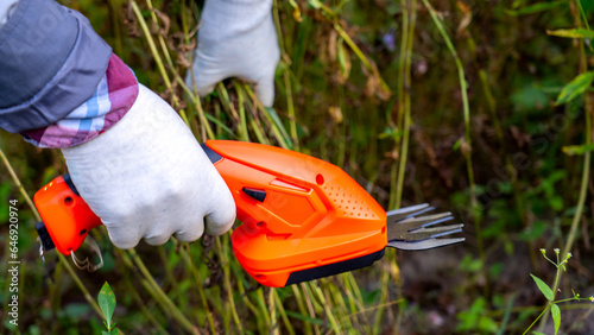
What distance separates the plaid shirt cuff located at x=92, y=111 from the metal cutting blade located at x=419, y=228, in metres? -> About 0.30 m
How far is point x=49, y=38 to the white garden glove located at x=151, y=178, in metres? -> About 0.12 m
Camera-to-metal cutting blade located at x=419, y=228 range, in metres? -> About 0.60 m
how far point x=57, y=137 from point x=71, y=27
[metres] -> About 0.08 m
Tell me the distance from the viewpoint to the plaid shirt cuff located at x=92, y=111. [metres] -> About 0.48 m
